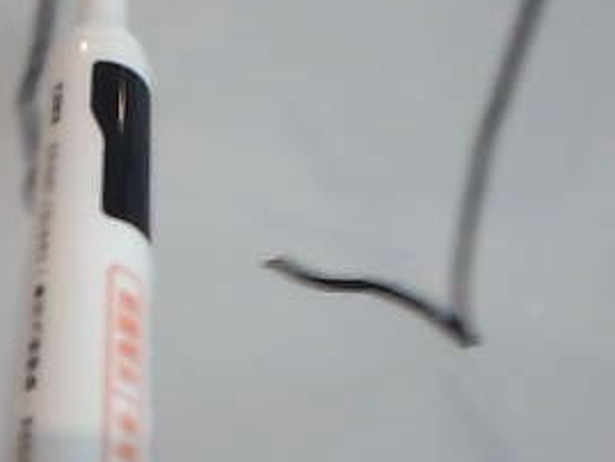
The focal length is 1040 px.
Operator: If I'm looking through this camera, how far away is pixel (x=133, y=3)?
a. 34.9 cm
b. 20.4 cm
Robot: b. 20.4 cm
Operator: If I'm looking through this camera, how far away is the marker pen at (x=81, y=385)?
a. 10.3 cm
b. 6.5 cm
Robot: a. 10.3 cm
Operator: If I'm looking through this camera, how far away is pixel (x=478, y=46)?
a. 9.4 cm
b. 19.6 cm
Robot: b. 19.6 cm
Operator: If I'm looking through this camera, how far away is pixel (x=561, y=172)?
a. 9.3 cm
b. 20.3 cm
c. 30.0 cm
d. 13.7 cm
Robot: b. 20.3 cm
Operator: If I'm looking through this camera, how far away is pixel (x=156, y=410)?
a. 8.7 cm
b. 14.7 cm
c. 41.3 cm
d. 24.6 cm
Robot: d. 24.6 cm
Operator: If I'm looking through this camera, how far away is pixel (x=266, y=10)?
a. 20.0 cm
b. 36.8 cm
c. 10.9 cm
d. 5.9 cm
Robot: a. 20.0 cm
